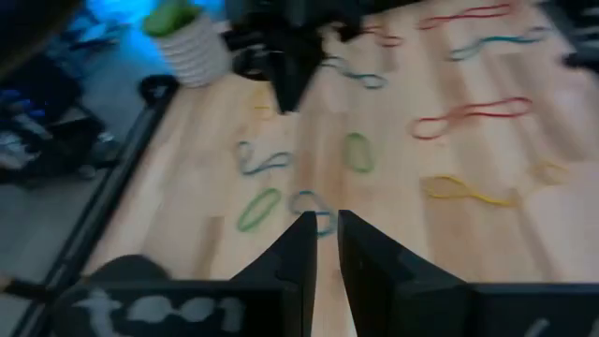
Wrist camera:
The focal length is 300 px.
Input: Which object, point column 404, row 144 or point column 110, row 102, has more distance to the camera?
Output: point column 110, row 102
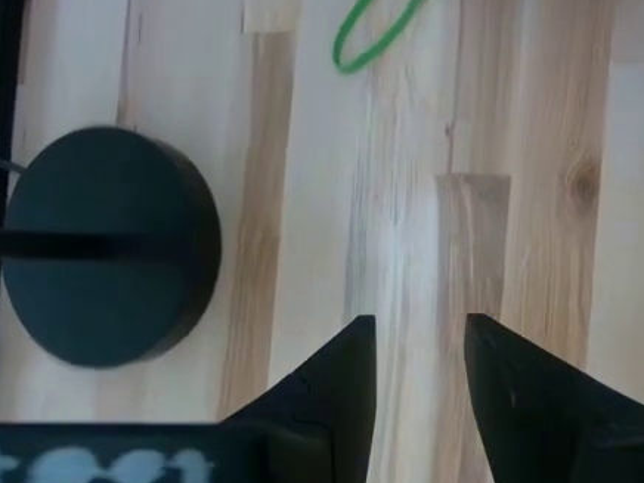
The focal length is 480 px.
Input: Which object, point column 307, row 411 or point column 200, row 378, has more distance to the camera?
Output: point column 200, row 378
